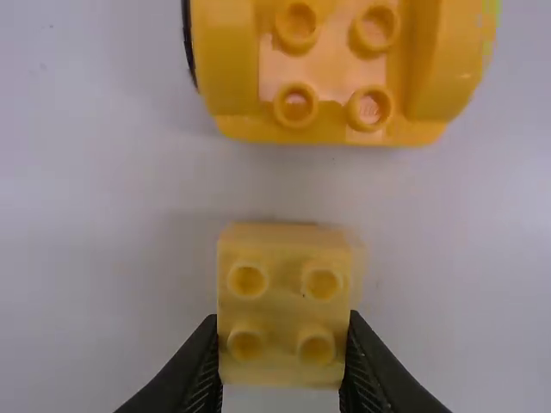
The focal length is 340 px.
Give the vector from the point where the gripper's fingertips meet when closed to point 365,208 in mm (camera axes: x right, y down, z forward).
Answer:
(23, -35, 2)

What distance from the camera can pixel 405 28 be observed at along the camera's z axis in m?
0.067

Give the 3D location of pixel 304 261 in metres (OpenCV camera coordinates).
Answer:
(0.005, 0.012, 0.076)

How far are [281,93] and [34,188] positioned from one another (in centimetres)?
7.5

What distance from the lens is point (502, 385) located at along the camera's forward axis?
0.109 metres

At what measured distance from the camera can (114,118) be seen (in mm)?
91

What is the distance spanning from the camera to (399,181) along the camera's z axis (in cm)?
9.6

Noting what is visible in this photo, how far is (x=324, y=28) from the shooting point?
0.069 metres

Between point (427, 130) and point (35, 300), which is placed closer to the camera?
point (427, 130)

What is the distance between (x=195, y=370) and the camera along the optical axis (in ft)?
0.209

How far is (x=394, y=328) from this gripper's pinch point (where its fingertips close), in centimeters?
3.6

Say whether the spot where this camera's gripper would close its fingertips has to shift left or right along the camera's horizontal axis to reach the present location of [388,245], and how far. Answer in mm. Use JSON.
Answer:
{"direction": "right", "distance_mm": 31}

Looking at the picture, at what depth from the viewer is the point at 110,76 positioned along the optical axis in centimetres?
8.9

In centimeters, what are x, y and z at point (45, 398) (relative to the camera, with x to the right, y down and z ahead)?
(-7.5, 6.0, 10.5)

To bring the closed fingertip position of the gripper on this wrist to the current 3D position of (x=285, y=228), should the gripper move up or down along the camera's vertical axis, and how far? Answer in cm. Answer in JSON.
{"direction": "up", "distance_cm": 2.9}

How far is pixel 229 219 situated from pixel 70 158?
4.7cm

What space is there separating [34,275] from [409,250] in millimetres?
111

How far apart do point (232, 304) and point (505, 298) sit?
85 millimetres

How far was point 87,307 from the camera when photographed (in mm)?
100

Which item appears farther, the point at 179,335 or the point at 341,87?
the point at 179,335

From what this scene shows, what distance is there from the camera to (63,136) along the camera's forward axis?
0.299 ft

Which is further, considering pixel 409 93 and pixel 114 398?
pixel 114 398

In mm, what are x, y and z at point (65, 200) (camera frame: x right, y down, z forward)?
(-61, -3, 94)

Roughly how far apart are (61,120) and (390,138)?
86mm
